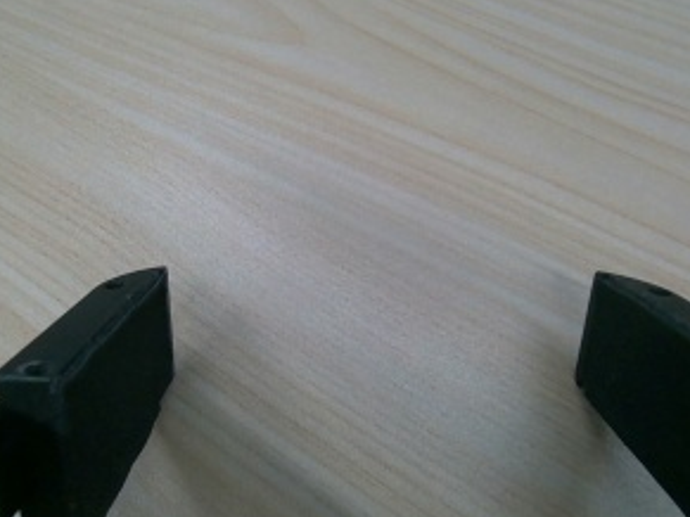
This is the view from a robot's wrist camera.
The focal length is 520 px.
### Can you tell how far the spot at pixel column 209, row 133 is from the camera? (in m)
0.133 m

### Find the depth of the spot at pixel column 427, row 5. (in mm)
161 mm

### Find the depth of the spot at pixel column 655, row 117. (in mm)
142 mm

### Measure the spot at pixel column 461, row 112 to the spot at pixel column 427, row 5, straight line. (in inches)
1.8 in

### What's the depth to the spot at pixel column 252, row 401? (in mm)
101 mm

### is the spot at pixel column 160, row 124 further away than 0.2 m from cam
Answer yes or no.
no

